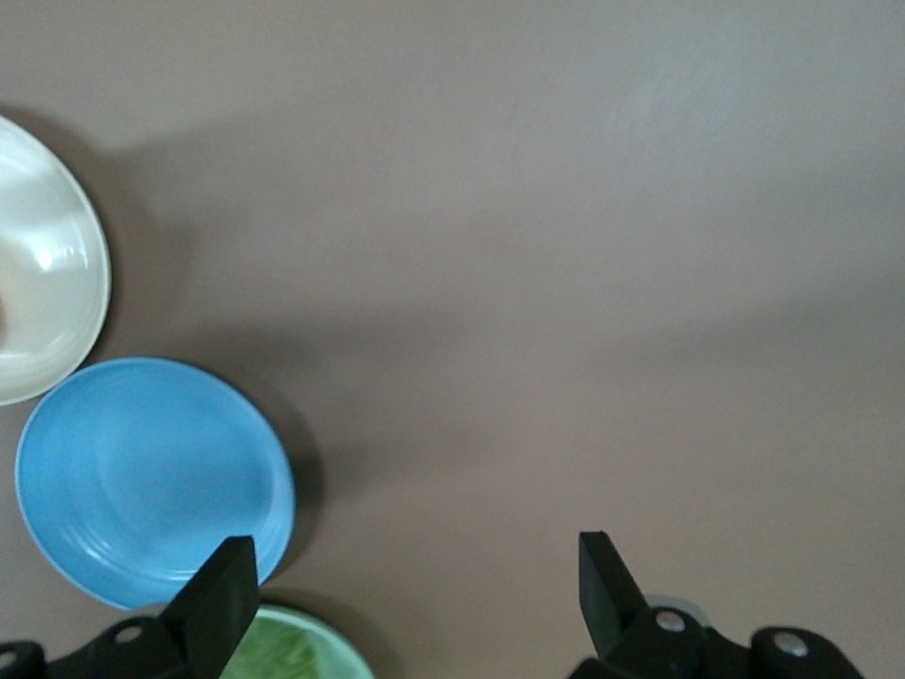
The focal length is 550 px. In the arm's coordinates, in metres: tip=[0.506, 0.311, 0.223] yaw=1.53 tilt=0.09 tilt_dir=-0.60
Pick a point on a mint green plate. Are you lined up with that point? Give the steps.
Mint green plate: pixel (287, 644)
Going straight down, the gripper lands at: (452, 365)
Error right in the image ~ -0.127 m
Error up in the image ~ -0.211 m
Image right, in the arm's axes = (cos(yaw), sin(yaw)) = (cos(1.53), sin(1.53)) = (0.041, 0.999)
Image up, in the arm's axes = (-sin(yaw), cos(yaw)) = (-0.999, 0.041)
Move = error right * image right + error up * image up = -0.127 * (0.041, 0.999) + (-0.211) * (-0.999, 0.041) = (0.206, -0.136) m
Target = tip + move = (0.506, 0.311) + (0.206, -0.136) = (0.712, 0.175) m
Length of the move = sqrt(0.206**2 + (-0.136)**2) = 0.247 m
Lined up (within 0.02 m)? 0.247 >= 0.02, so no
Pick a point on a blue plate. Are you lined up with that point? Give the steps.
Blue plate: pixel (146, 463)
Going straight down, the gripper lands at: (452, 365)
Error right in the image ~ -0.225 m
Error up in the image ~ -0.071 m
Image right, in the arm's axes = (cos(yaw), sin(yaw)) = (cos(1.53), sin(1.53)) = (0.041, 0.999)
Image up, in the arm's axes = (-sin(yaw), cos(yaw)) = (-0.999, 0.041)
Move = error right * image right + error up * image up = -0.225 * (0.041, 0.999) + (-0.071) * (-0.999, 0.041) = (0.062, -0.228) m
Target = tip + move = (0.506, 0.311) + (0.062, -0.228) = (0.568, 0.083) m
Length of the move = sqrt(0.062**2 + (-0.228)**2) = 0.236 m
Lined up (within 0.02 m)? 0.236 >= 0.02, so no
